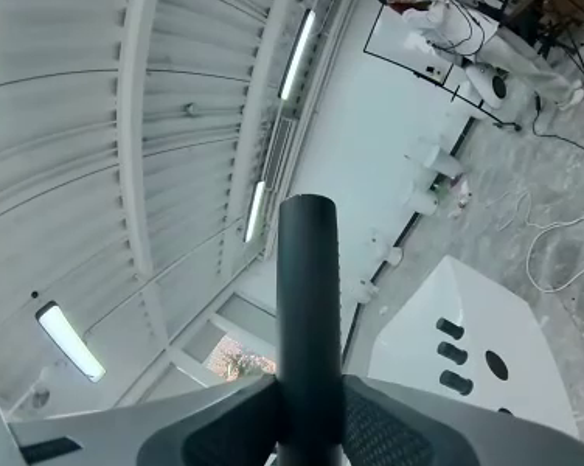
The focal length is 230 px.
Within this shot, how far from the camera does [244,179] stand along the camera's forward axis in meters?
3.296

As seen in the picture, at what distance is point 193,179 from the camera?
2.562 m

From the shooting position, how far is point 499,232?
1.351 m

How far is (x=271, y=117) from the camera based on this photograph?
3395mm

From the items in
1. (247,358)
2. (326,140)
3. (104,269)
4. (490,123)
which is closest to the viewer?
(104,269)

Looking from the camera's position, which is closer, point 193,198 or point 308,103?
point 193,198

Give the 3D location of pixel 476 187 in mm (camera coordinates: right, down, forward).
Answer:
(1886, -527, 2029)

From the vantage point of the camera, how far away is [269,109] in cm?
323.6

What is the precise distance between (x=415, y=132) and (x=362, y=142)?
0.858 metres

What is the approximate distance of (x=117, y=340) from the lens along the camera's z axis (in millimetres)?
2224

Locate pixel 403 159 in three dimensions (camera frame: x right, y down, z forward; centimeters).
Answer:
(178.1, -123.7, 354.4)

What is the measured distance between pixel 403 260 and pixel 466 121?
2.390 meters

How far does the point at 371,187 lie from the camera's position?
3923 mm

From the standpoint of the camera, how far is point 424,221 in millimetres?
3286

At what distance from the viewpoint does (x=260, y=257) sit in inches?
207.08

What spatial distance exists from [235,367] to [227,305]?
121.4cm

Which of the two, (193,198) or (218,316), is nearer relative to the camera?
(193,198)

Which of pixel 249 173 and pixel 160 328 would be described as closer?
pixel 160 328

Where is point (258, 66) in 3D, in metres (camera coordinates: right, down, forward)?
(-0.403, -1.932, 2.462)

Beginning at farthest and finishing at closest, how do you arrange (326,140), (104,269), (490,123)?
(326,140)
(490,123)
(104,269)

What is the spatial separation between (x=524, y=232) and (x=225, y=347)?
399.6cm

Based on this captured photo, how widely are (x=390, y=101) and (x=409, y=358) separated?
142.32 inches

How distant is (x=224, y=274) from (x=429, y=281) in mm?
3806
